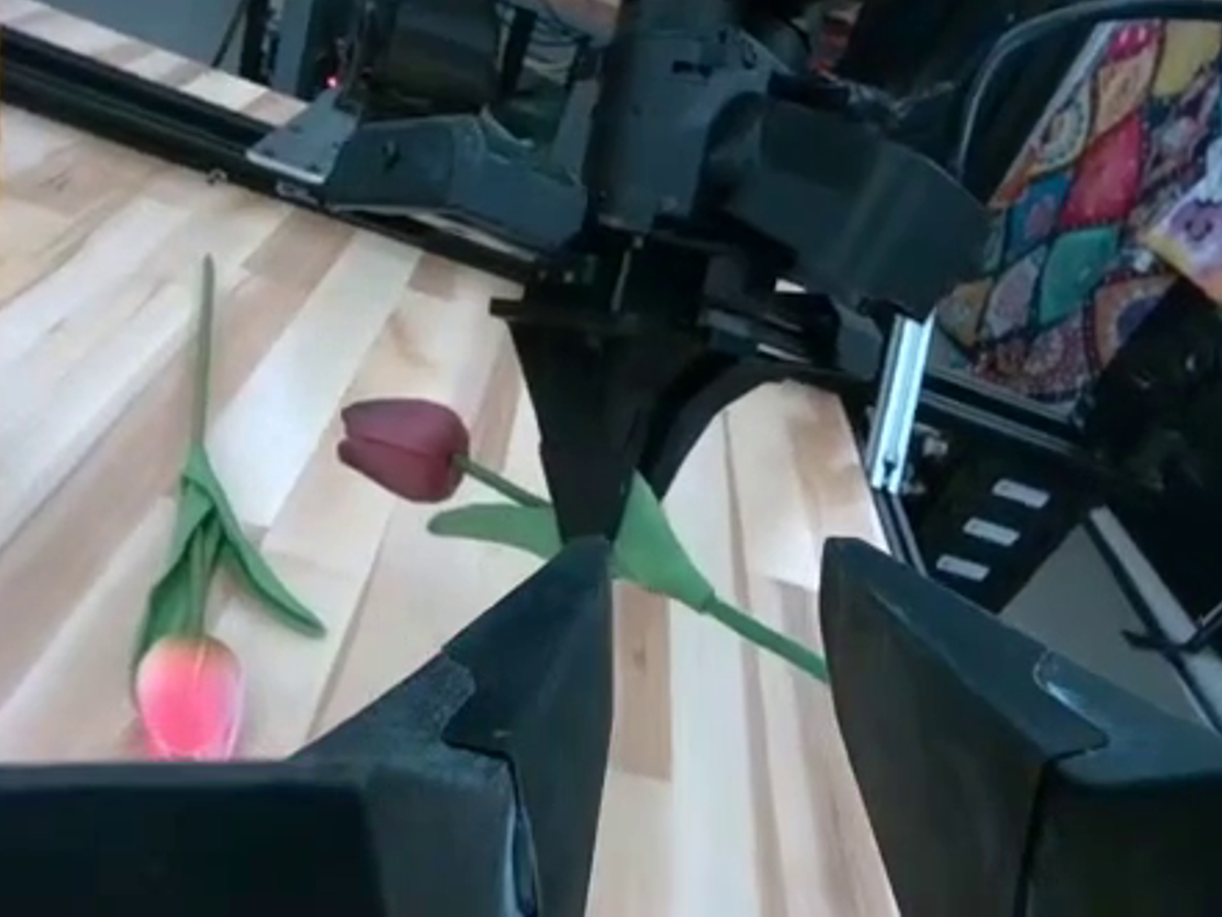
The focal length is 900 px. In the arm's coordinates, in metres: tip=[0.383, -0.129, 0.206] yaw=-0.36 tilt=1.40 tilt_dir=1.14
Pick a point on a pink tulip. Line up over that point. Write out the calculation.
Pink tulip: pixel (187, 680)
Going straight down, the gripper lands: below the picture
Gap right in the picture ≈ -0.084 m
Gap up in the picture ≈ 0.106 m
Picture right, in the arm's axes = (cos(yaw), sin(yaw)) = (cos(-0.36), sin(-0.36)) = (0.936, -0.352)
Picture up, in the arm's axes = (-sin(yaw), cos(yaw)) = (0.352, 0.936)
Move = gap right × picture right + gap up × picture up = -0.084 × (0.936, -0.352) + 0.106 × (0.352, 0.936) = (-0.041, 0.129) m
Goal = tip + move = (0.383, -0.129) + (-0.041, 0.129) = (0.342, 0.000) m
Length of the move = √((-0.041)² + 0.129²) = 0.135 m
Lined up before the move (within 0.02 m)? 0.135 ≥ 0.02, so no
